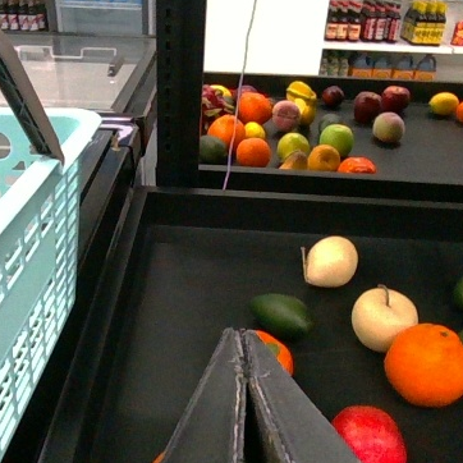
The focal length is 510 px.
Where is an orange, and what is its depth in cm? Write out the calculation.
Position in the image: (429, 367)
Opposite edges: (394, 387), (462, 344)
Size in pixels = √((462 - 394)² + (387 - 344)²) = 80 px
Actual size ≈ 9.2 cm
Depth = focal length × actual size / size in pixels = 510 × 9.2 / 80 = 58.6 cm
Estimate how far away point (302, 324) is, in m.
0.66
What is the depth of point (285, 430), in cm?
7.1
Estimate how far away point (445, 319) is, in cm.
73.1
